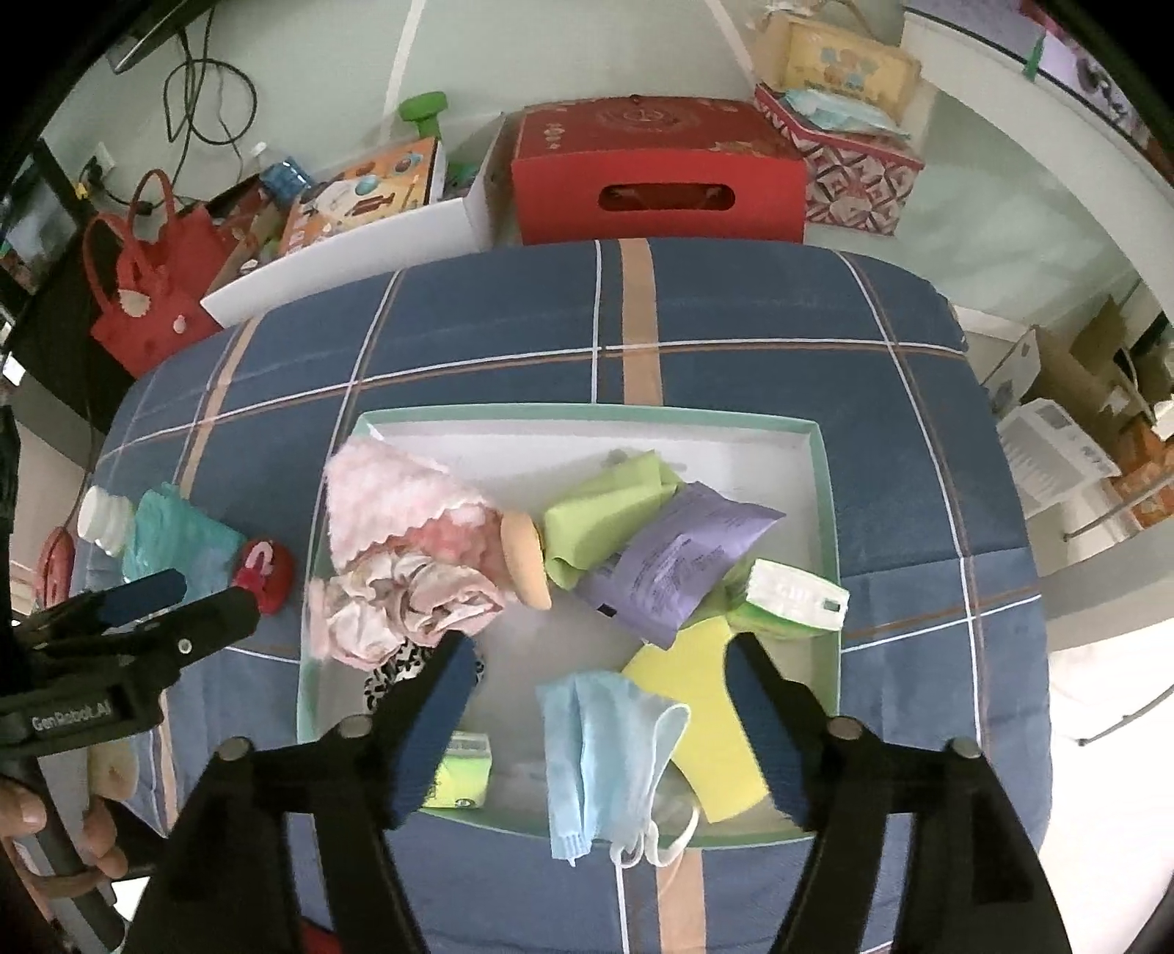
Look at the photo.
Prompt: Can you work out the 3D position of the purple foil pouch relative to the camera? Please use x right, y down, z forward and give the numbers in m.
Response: [0.048, 0.008, 0.206]

